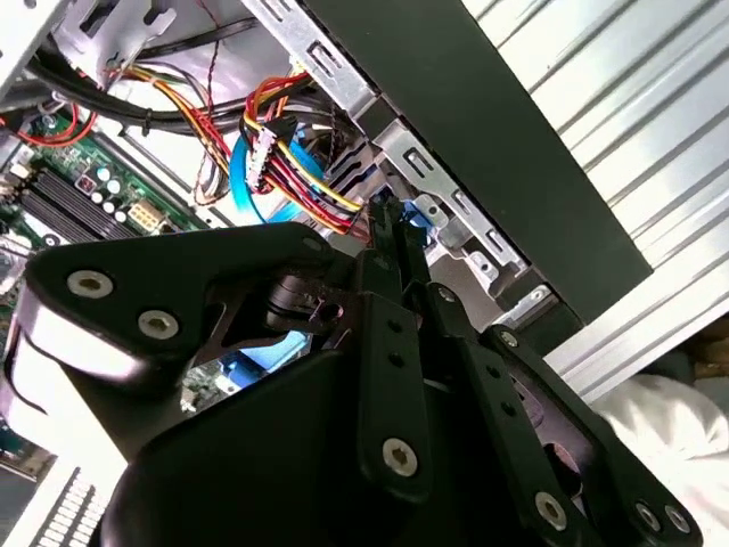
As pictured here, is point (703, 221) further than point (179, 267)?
Yes

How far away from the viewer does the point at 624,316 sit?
1.352 ft

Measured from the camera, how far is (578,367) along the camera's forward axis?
436 mm

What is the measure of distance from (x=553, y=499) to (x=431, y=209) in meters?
0.13

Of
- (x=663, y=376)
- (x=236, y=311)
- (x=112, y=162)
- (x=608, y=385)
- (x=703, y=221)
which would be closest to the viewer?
(x=236, y=311)

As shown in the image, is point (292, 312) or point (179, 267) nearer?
point (179, 267)

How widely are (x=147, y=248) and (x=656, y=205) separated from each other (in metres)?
0.40

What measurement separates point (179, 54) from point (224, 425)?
292 millimetres

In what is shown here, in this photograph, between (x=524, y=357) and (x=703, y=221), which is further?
(x=703, y=221)

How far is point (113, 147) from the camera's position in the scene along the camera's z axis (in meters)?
0.30

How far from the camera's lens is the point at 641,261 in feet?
0.60

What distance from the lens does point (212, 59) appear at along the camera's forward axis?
28.8 centimetres

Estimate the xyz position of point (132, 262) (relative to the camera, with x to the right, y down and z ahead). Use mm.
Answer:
(-40, -1, 77)

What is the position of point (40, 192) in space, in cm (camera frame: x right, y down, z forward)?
(-21.8, -5.4, 30.2)

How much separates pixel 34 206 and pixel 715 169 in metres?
0.51

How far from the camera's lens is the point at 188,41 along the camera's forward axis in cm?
28.4

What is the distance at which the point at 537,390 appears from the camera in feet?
0.35

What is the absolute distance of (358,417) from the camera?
67 mm

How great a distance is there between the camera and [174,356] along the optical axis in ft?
0.22

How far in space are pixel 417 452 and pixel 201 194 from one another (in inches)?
11.35

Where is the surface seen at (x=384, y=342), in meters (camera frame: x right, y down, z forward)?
(0.004, 0.013, 0.085)

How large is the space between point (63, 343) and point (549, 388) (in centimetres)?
9.9

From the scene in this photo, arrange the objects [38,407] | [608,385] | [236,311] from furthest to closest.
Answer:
[608,385], [236,311], [38,407]
